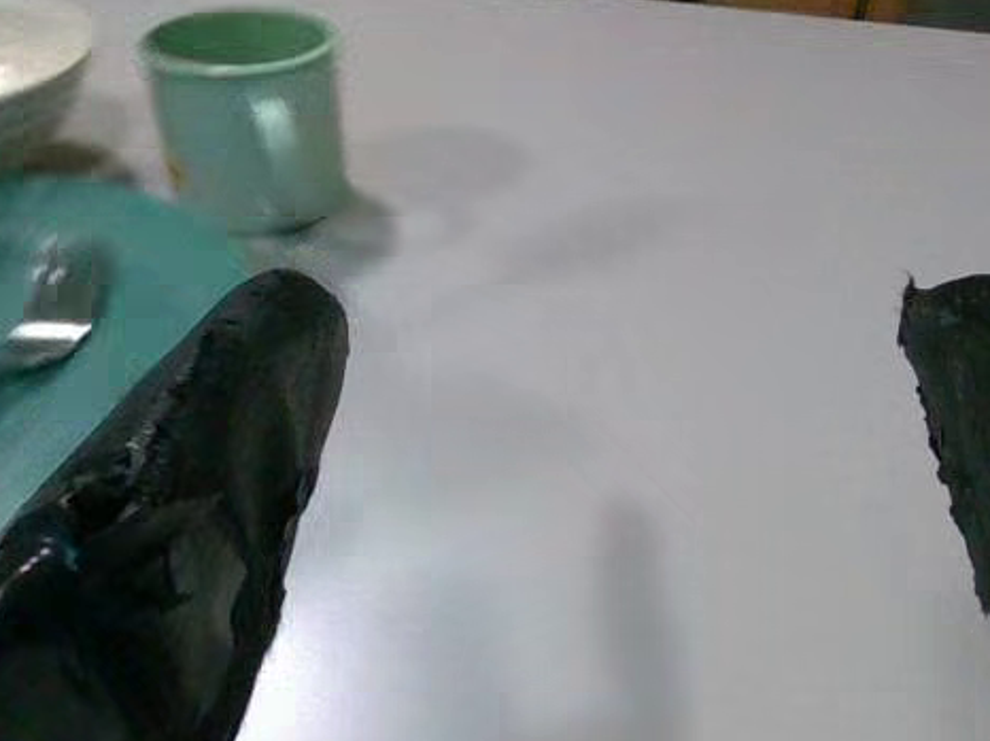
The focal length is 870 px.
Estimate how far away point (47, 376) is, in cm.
27.8
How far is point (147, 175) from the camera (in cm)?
40.0
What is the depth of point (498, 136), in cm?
46.1
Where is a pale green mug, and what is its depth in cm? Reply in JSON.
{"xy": [243, 79], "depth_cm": 32.5}
